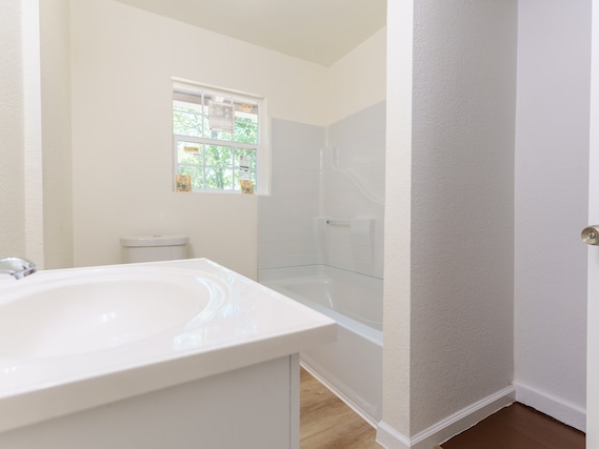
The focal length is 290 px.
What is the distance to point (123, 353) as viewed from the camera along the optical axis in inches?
13.4

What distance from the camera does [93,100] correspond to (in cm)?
192

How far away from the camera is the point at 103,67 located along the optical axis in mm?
1948

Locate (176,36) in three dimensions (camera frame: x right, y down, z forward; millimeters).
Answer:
(-927, -1416, 2169)

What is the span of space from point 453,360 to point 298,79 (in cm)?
250

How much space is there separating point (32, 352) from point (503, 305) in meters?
1.81

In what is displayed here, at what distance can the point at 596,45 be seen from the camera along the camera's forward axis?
70 centimetres

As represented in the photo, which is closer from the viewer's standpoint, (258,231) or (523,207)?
(523,207)

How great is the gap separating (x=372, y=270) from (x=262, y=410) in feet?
6.73

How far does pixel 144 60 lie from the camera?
2.07 meters

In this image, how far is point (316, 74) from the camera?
2805 mm

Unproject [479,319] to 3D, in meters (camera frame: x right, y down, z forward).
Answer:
(0.83, 0.44, 1.38)

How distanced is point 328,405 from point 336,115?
2.36 m

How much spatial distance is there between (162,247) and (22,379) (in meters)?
1.78

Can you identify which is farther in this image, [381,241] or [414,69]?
[381,241]

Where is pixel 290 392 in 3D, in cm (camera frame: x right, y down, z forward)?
(-2, 26, 45)

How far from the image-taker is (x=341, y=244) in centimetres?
267

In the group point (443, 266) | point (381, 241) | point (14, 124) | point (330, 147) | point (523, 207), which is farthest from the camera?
point (330, 147)

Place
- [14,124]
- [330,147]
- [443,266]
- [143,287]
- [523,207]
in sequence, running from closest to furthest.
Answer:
[143,287]
[14,124]
[443,266]
[523,207]
[330,147]

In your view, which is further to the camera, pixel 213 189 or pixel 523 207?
pixel 213 189

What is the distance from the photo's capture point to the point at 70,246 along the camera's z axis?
172 centimetres

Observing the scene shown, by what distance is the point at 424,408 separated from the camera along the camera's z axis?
3.86 ft

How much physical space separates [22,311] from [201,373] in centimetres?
49
